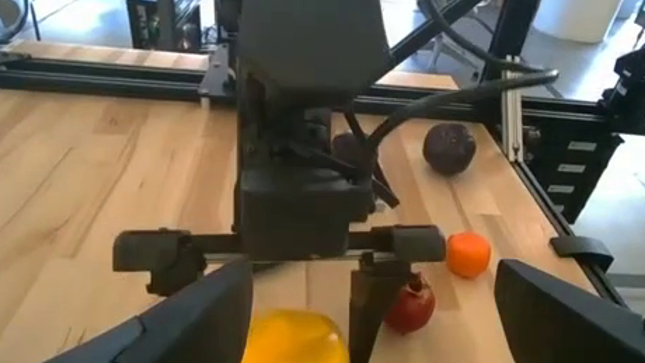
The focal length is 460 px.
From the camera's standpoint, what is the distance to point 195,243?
0.251m

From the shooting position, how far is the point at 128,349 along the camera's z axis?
62mm

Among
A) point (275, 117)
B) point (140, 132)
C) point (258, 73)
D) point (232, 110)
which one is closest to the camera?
point (258, 73)

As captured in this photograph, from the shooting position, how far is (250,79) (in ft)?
0.629

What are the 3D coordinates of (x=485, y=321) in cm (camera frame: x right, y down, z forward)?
(14.1, 12.1, 38.0)

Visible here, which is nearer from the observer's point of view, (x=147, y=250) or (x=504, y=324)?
(x=504, y=324)

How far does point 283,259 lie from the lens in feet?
0.685

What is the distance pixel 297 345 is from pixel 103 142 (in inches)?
16.70

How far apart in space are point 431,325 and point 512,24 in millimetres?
470

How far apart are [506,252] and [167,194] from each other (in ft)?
1.189

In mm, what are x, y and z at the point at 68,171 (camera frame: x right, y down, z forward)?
(-280, -10, 511)

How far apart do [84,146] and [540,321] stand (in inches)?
22.67

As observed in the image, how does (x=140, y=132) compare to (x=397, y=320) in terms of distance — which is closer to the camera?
(x=397, y=320)

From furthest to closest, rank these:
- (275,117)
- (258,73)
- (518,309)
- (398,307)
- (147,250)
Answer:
(398,307) > (147,250) > (275,117) > (258,73) > (518,309)

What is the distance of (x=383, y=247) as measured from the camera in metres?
0.259

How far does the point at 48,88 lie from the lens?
2.187 feet

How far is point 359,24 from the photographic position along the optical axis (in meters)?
0.186

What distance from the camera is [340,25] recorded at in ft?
0.607

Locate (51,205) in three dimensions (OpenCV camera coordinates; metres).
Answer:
(-0.270, 0.024, 0.460)

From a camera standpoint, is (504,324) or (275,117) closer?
(504,324)

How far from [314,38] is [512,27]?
559mm

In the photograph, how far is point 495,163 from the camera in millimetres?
614

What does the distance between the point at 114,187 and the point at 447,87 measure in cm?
55.4
